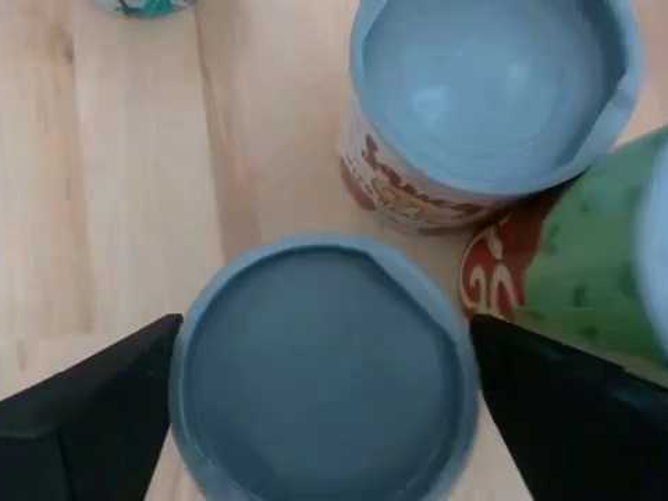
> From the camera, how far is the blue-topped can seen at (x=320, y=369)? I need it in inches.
Somewhere near 3.7 in.
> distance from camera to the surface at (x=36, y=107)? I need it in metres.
Roughly 0.149 m.
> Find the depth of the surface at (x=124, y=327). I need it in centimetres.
The depth is 14.3 cm.
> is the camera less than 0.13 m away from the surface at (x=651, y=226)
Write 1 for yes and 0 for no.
1
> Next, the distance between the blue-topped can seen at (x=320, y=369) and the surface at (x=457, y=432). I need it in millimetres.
About 30 mm apart.
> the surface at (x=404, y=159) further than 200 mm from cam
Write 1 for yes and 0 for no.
0
